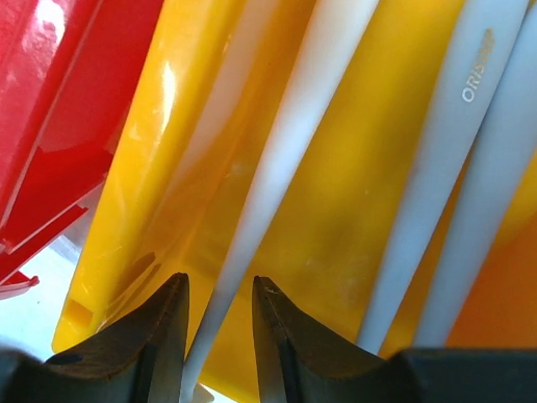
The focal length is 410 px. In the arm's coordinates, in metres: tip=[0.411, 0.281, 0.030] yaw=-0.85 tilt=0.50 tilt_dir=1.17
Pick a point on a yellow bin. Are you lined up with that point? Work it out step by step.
Yellow bin: pixel (227, 39)
Where the gripper would land: (218, 284)
Error right in the picture ≈ 0.013 m
Error up in the picture ≈ 0.080 m
Picture right, in the arm's axes = (cos(yaw), sin(yaw)) = (cos(-0.85), sin(-0.85)) = (0.660, -0.751)
Picture up, in the arm's axes = (-sin(yaw), cos(yaw)) = (0.751, 0.660)
Move = error right * picture right + error up * picture up = 0.013 * (0.660, -0.751) + 0.080 * (0.751, 0.660) = (0.069, 0.043) m
New position = tip + move = (0.411, 0.281) + (0.069, 0.043) = (0.480, 0.324) m
Distance to move = sqrt(0.069^2 + 0.043^2) = 0.081 m
Lined up (within 0.02 m)? 0.081 >= 0.02, so no
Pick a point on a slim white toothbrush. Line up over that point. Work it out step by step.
Slim white toothbrush: pixel (531, 83)
Where the gripper would land: (218, 284)
Error right in the picture ≈ 0.083 m
Error up in the picture ≈ 0.071 m
Picture right, in the arm's axes = (cos(yaw), sin(yaw)) = (cos(-0.85), sin(-0.85)) = (0.660, -0.751)
Picture up, in the arm's axes = (-sin(yaw), cos(yaw)) = (0.751, 0.660)
Move = error right * picture right + error up * picture up = 0.083 * (0.660, -0.751) + 0.071 * (0.751, 0.660) = (0.108, -0.015) m
New position = tip + move = (0.411, 0.281) + (0.108, -0.015) = (0.519, 0.266) m
Distance to move = sqrt(0.108^2 + (-0.015)^2) = 0.109 m
Lined up to begin with (within 0.02 m)? 0.109 >= 0.02, so no
